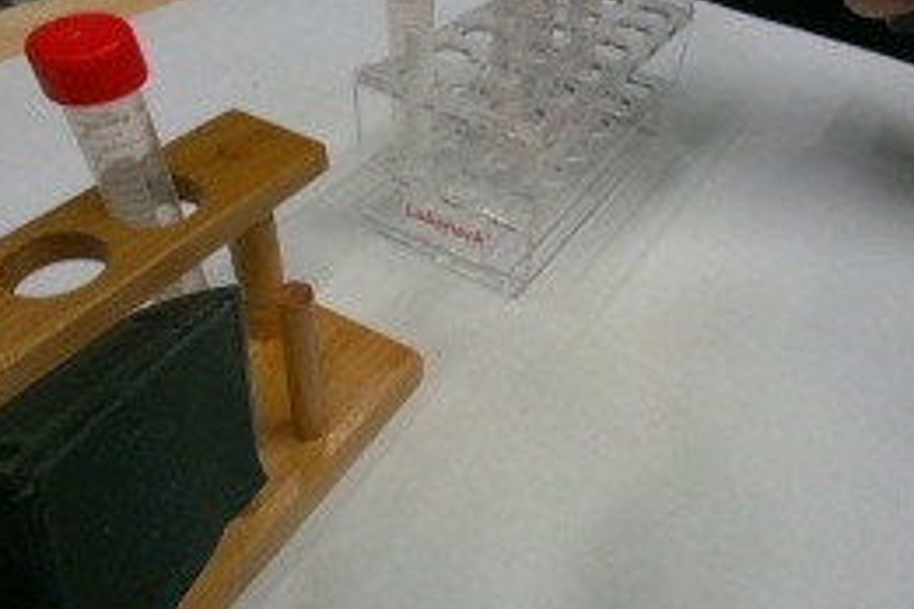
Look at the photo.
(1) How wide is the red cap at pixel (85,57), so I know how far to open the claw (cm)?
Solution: About 2.0 centimetres.
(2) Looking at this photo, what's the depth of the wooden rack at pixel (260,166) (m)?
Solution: About 0.208 metres.
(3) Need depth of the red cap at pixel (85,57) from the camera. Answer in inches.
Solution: About 6.0 inches.
